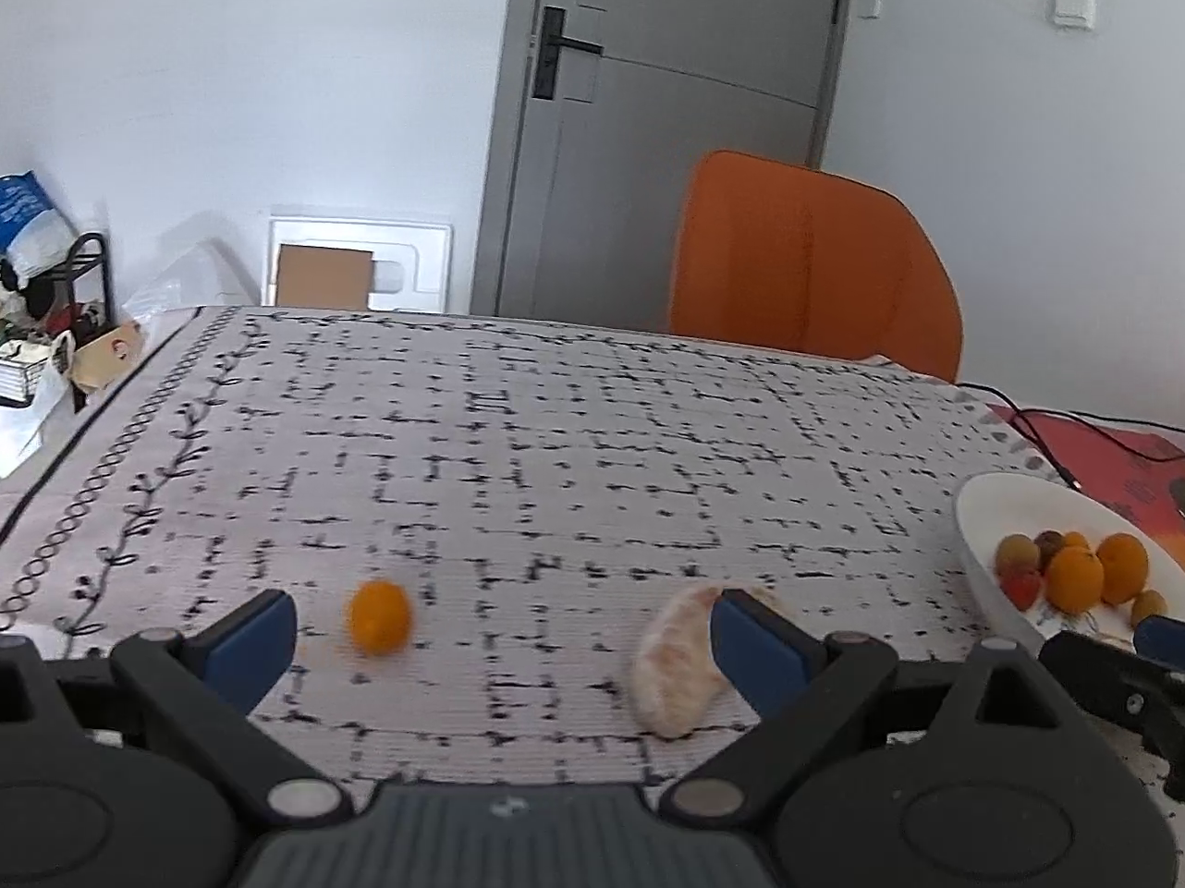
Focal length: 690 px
Prompt: What displacement of the small orange fruit located at <377, 615>, in camera-frame left/right, up/down and forward/back, would make it coincide with the white plate located at <994, 507>? Use inches.
Response: 12.9 in to the right, 0.8 in up, 3.8 in forward

Prompt: width of the small orange fruit located at <377, 615> more than 0.4 in? Return a boolean.
Response: true

